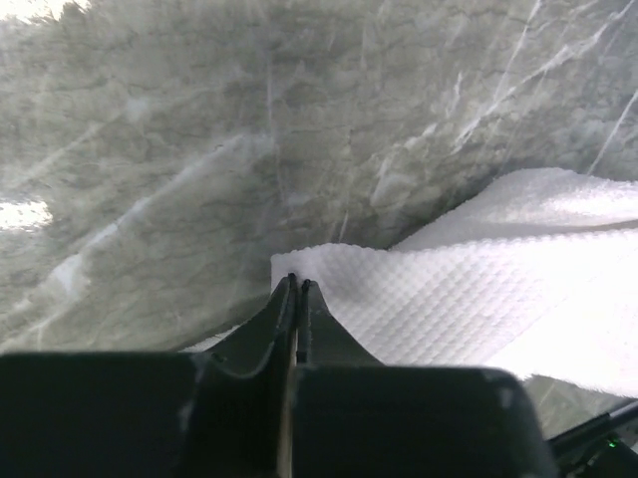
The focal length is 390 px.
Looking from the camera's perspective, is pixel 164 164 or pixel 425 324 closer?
pixel 164 164

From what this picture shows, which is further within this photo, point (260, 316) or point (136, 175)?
point (136, 175)

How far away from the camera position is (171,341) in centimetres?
17.0

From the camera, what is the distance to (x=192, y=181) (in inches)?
5.76

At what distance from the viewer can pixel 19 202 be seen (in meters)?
0.13

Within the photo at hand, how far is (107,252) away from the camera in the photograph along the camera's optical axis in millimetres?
144

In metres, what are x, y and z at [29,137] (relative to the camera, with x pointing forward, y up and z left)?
(0.120, 0.032, 0.090)

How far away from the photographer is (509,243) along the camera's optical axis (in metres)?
0.15

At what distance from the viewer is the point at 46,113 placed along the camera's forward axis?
0.12 metres

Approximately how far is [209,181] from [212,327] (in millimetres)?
68

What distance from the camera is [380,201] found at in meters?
0.18

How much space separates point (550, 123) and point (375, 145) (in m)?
0.11

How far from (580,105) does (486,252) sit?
129 millimetres

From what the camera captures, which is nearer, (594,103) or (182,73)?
(182,73)

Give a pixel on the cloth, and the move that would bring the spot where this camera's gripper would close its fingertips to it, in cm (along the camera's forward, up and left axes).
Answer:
(449, 299), offset (0.8, -0.6, -5.9)

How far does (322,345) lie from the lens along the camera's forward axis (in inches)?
3.34

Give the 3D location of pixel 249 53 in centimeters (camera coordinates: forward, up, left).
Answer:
(13.6, 6.6, 2.4)

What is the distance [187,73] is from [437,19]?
10.3 centimetres
